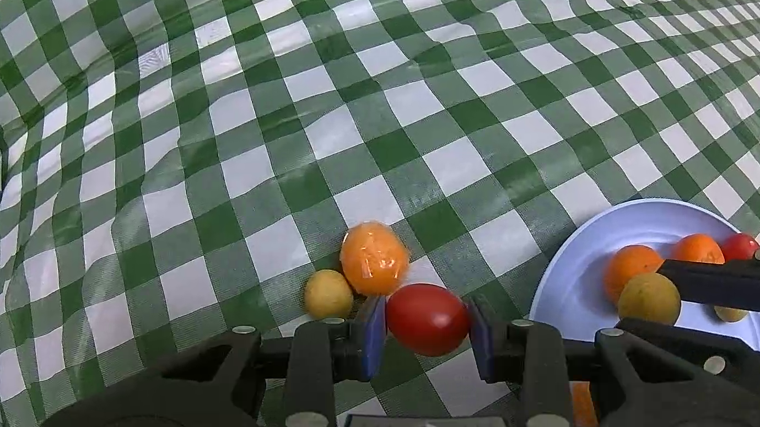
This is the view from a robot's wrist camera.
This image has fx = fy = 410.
- Compared with the small pale yellow round fruit near (x=329, y=295), which side is the light blue plate near (x=571, y=300) on in the image, left or right?
- right
- Direction check: does moving the small red tomato near (x=427, y=318) to the light blue plate near (x=571, y=300) mean going left or right in the image?
- right
- Along the camera's depth axis, is the small red tomato near (x=427, y=318) farther or closer than the light blue plate near (x=571, y=300)?
- closer
- If the fingers spread to 10 millimetres, is the small red tomato near (x=427, y=318) too wide for them? (Y/N)
- Y
